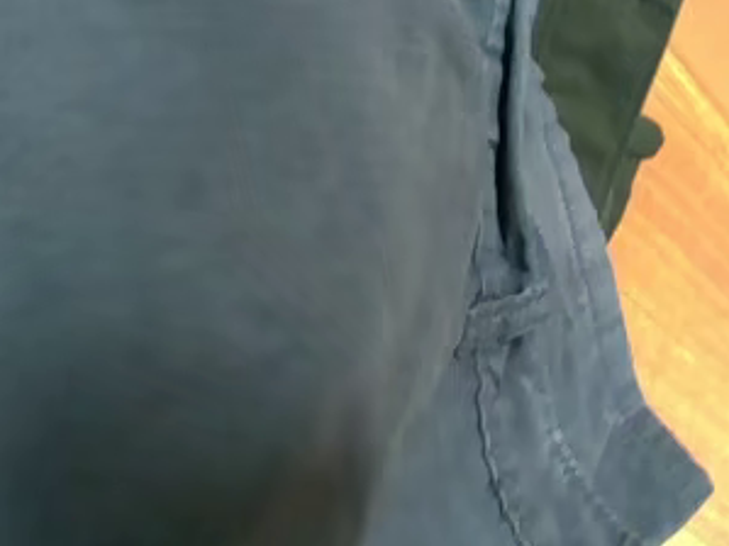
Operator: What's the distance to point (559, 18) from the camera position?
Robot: 24.6 cm
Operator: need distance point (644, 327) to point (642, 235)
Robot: 4.9 cm
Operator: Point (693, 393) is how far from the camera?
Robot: 42.9 cm
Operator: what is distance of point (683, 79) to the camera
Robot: 45.3 cm
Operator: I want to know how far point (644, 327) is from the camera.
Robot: 41.2 cm
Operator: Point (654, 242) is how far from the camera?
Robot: 42.4 cm
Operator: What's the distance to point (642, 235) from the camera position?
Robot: 41.9 cm
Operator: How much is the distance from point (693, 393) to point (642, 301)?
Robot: 6.5 cm
